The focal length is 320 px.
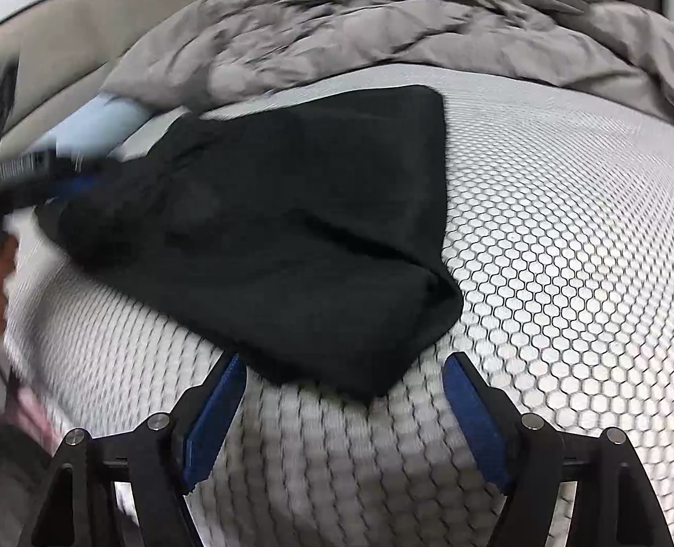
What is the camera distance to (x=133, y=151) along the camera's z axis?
549 millimetres

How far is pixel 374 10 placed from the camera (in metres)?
0.501

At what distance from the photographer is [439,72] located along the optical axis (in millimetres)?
463

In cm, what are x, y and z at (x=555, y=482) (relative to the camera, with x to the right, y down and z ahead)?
(4.6, 4.4, 4.4)

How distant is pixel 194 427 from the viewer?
0.230 feet

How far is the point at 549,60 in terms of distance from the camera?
365mm

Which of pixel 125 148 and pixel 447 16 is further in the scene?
pixel 125 148

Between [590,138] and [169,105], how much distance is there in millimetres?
889

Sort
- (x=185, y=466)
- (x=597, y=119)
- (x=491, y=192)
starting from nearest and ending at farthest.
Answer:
(x=185, y=466) → (x=491, y=192) → (x=597, y=119)

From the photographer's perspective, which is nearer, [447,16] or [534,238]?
[534,238]

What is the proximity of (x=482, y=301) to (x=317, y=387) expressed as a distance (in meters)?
0.096

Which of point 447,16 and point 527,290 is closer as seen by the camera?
point 527,290

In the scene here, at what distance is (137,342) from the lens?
18.0 cm

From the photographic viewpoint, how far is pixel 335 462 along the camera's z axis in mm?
120

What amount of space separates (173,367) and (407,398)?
12.9cm

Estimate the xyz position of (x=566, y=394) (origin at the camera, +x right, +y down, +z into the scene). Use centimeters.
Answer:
(10.5, 5.6, 11.1)

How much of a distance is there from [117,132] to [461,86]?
822mm

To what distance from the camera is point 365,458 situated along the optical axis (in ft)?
0.391

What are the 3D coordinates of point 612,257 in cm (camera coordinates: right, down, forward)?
(18.3, -1.0, 15.3)

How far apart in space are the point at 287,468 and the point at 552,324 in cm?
14.7

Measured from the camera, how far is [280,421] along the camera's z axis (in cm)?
13.7

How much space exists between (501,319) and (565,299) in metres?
0.044

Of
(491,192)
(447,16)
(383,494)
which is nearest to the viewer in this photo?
(383,494)
